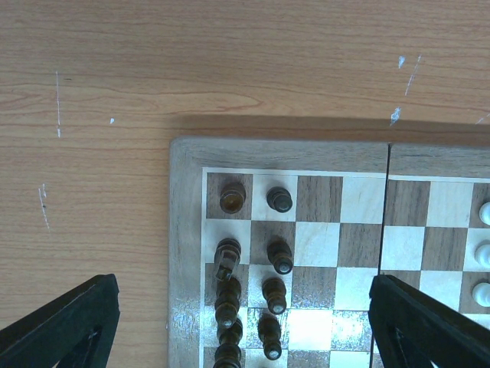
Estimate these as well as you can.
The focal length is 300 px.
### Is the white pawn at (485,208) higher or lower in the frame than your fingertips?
higher

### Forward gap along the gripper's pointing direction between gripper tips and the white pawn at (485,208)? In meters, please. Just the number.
0.100

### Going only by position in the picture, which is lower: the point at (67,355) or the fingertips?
the point at (67,355)

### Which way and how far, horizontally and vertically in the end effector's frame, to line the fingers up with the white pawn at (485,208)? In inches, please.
6.3 to the right; 1.0 down

